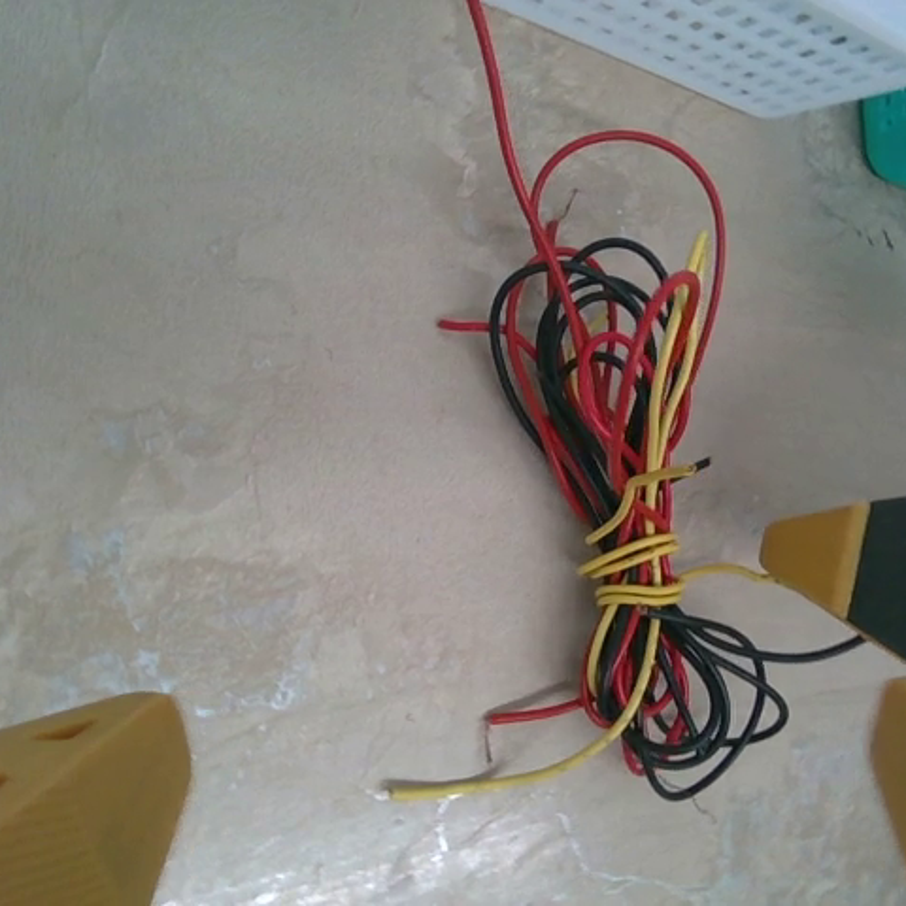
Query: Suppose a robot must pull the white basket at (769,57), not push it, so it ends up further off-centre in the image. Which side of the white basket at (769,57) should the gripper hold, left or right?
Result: Right.
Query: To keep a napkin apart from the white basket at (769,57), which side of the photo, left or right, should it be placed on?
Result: Left.
